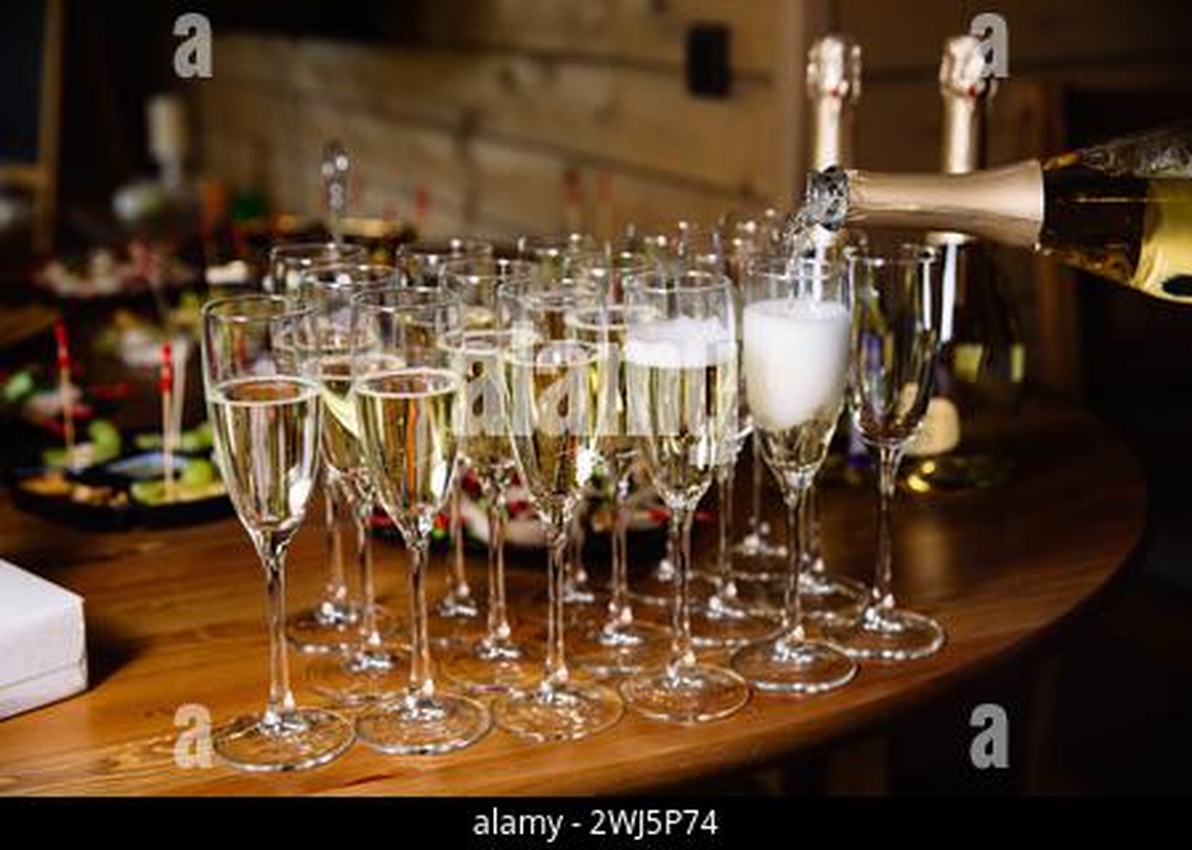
the glass rim at (675, 282) or the champagne bottle at (972, 306) nearer camera = glass rim
viewer distance to the glass base at (282, 739) (centimetres) = 111.4
distance camera to the glass stem at (277, 625) (centimetres) = 112.7
